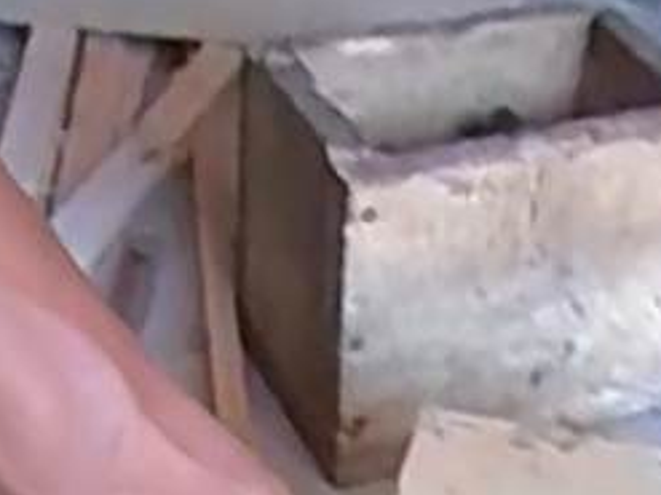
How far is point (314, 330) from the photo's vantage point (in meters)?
0.80

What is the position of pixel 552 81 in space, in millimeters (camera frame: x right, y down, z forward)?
(106, -79, 866)

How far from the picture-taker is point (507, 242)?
0.79 metres

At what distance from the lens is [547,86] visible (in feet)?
2.85

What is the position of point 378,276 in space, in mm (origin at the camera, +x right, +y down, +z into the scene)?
(20, 12, 756)

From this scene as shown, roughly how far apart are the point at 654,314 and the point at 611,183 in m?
0.09

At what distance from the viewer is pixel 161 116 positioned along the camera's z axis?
101.2 centimetres

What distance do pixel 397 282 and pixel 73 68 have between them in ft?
1.30

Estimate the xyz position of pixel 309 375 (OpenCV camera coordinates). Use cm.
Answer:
(-0.9, 5.7, 82.0)

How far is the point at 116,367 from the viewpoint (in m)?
0.46

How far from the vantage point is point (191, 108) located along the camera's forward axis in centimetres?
99.3

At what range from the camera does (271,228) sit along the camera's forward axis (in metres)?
0.83

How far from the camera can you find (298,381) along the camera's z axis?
32.69 inches

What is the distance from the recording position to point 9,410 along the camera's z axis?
0.44 m
